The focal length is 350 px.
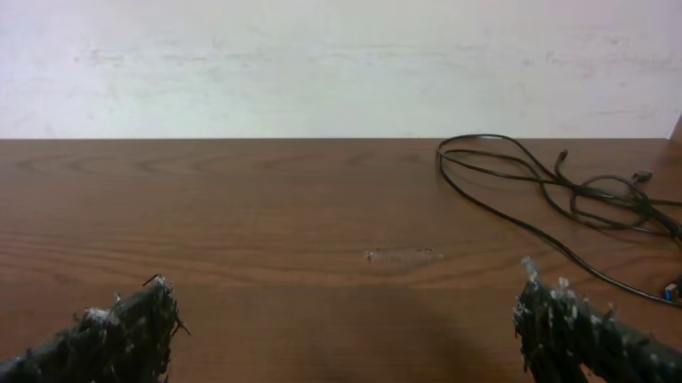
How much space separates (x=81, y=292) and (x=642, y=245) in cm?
56.8

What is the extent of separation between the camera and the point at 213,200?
453mm

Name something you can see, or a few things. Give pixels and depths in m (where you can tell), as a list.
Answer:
- white wall [341,64]: 0.557 m
- cables [554,186]

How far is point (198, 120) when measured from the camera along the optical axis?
2.003ft

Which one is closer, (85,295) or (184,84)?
(85,295)

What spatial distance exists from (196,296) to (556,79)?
0.609 metres

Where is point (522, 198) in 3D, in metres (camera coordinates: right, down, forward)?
(0.241, 0.011, 0.449)

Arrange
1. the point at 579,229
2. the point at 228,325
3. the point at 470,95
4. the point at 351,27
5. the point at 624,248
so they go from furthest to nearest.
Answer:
the point at 470,95, the point at 351,27, the point at 579,229, the point at 624,248, the point at 228,325

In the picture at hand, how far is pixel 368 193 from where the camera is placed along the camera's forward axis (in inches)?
18.30

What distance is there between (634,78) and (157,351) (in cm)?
73.5

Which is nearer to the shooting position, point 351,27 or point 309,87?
point 351,27

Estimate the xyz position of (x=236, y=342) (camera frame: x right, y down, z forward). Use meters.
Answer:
(-0.081, 0.122, 0.275)

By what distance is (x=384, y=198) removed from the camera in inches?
17.87

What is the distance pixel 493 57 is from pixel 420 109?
13.6 centimetres

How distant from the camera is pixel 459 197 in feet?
1.481

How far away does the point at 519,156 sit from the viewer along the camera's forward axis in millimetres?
549

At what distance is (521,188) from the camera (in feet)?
1.532

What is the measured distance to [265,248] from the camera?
371 millimetres
